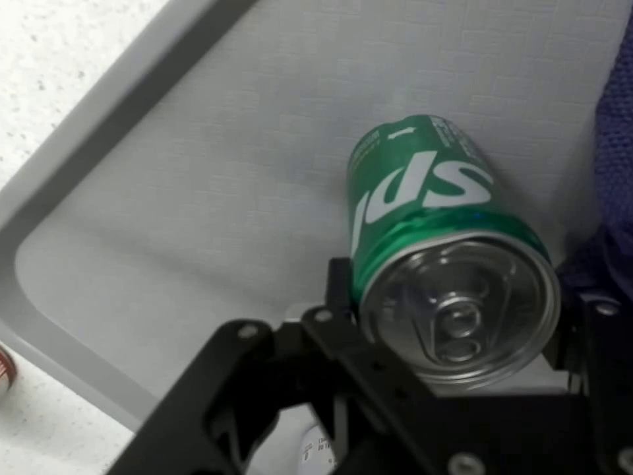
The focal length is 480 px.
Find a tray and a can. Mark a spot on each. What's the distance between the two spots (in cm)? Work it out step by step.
Tray: at (159, 231), depth ≈ 24.4 cm
Can: at (455, 285), depth ≈ 13.4 cm
Offset across the image ≈ 12.6 cm
Depth offset = 24.4 − 13.4 = 11.0 cm
Total distance = √(offset across the image² + depth offset²) = √(12.6² + 11.0²) = 16.7 cm
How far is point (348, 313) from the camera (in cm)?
13.1
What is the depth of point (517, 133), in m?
0.21
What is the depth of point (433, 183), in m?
0.15
